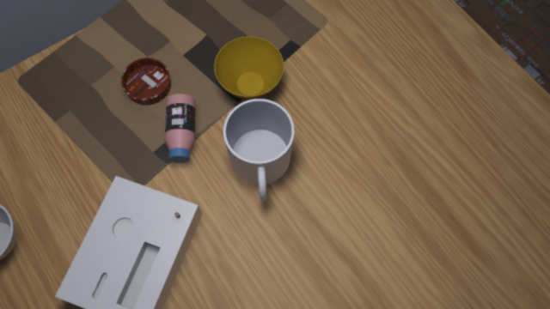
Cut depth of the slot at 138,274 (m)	0.02
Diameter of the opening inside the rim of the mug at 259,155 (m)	0.09
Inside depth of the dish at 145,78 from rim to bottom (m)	0.02
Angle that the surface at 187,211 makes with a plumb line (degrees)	90
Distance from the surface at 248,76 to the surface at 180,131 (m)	0.15
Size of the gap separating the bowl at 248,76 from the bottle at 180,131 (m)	0.05
